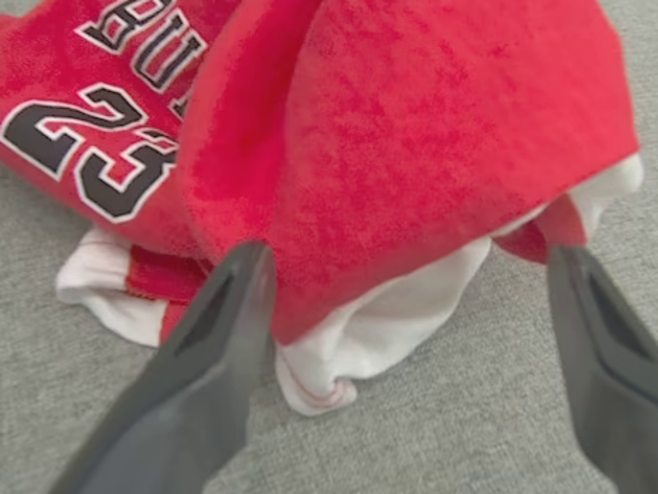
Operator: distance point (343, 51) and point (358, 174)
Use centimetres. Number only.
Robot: 2.1
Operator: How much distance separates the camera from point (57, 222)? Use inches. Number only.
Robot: 7.1
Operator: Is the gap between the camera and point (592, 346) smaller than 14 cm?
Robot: Yes
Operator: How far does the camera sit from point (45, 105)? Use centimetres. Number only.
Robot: 15.9
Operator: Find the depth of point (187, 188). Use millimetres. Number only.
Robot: 131
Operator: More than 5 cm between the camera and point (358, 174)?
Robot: Yes
